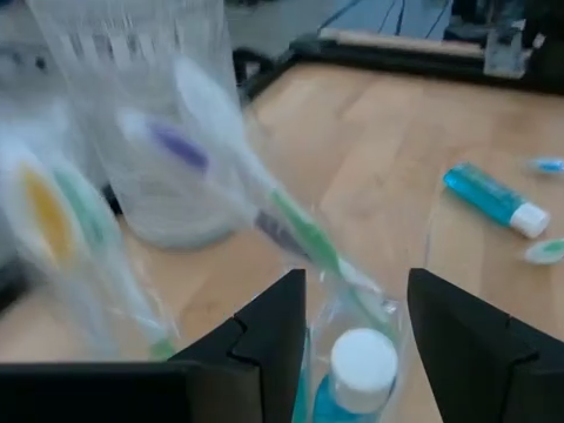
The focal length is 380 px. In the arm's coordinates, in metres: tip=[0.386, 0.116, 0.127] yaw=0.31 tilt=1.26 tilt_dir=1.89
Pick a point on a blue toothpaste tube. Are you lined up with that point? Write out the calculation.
Blue toothpaste tube: at (361, 360)
Spot straight below the gripper: (351, 346)
Error right in the picture ≈ 0.003 m
Error up in the picture ≈ -0.004 m
Picture right, in the arm's axes = (cos(yaw), sin(yaw)) = (cos(0.31), sin(0.31)) = (0.952, 0.305)
Picture up, in the arm's axes = (-sin(yaw), cos(yaw)) = (-0.305, 0.952)
Move = error right × picture right + error up × picture up = 0.003 × (0.952, 0.305) + (-0.004) × (-0.305, 0.952) = (0.004, -0.003) m
New position = tip + move = (0.386, 0.116) + (0.004, -0.003) = (0.390, 0.113) m
Length of the move = √(0.004² + (-0.003)²) = 0.005 m
Lined up (within 0.02 m)? 0.005 < 0.02, so yes
